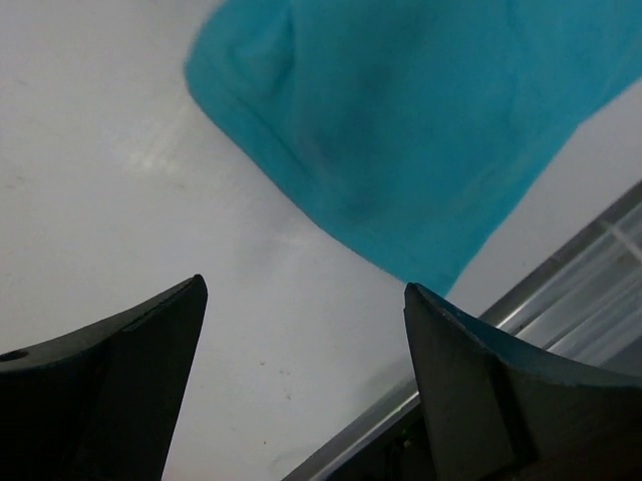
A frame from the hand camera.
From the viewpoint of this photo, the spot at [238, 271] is 240 mm away.
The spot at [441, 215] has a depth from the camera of 230 mm.
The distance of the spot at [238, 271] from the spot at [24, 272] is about 127 mm.
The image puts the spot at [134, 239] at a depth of 228 mm.
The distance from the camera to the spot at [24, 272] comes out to 233 mm.
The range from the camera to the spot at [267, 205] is 225 mm.
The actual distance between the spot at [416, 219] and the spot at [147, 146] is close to 155 mm.
